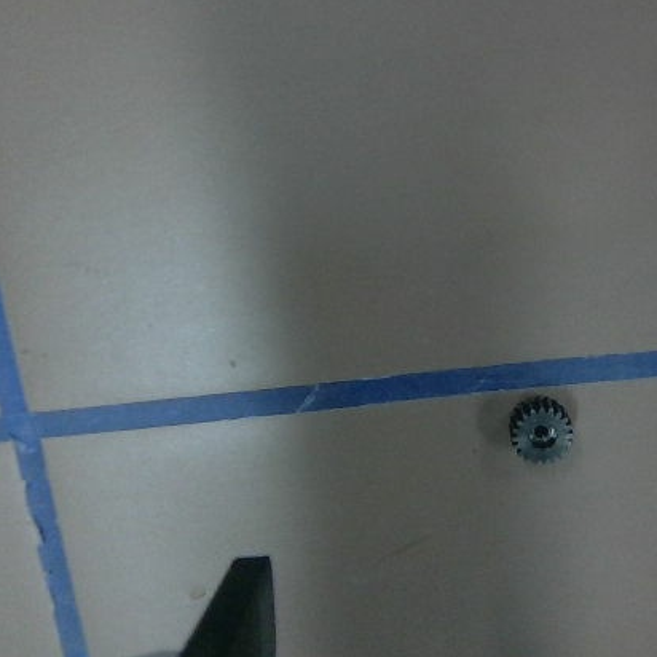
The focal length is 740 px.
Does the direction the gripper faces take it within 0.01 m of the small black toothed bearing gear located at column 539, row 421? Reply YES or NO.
NO
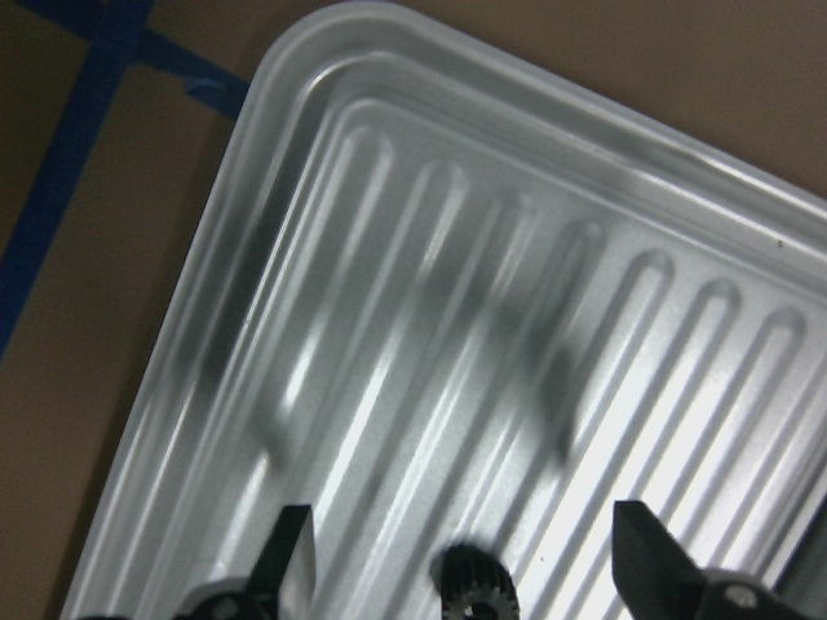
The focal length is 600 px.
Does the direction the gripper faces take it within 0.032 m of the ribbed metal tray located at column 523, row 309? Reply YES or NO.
NO
